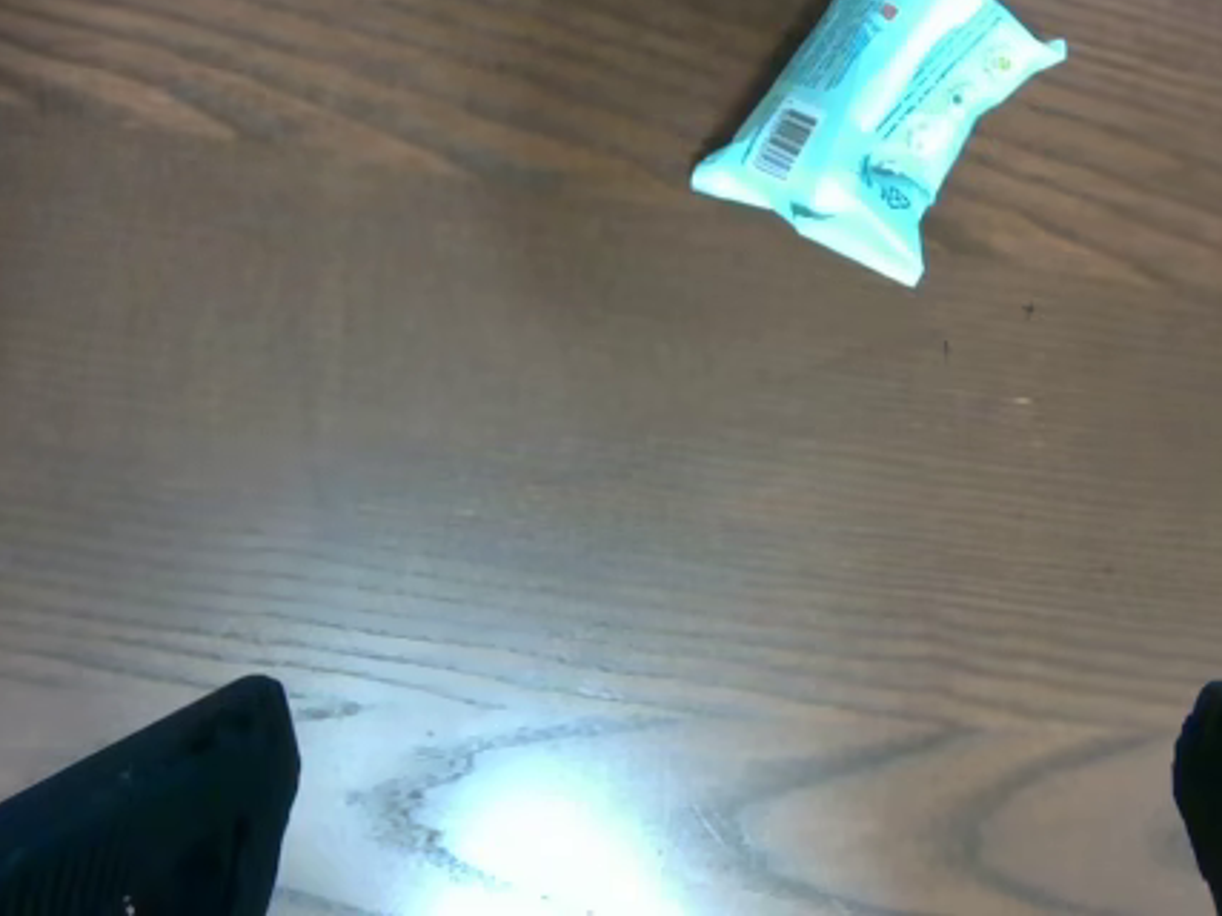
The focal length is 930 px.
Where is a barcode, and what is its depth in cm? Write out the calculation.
Position in the image: (797, 124)
Edge pixels: (770, 172), (801, 111)
Size in the image = sqrt((801 - 770)^2 + (172 - 111)^2) = 68 px
Actual size ≈ 2.2 cm
Distance = focal length * actual size / size in the image = 930 * 2.2 / 68 = 30.1 cm
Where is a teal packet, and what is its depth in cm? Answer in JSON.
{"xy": [917, 55], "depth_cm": 31.8}
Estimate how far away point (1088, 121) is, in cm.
36.9
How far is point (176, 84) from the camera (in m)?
0.300
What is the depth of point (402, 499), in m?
0.314
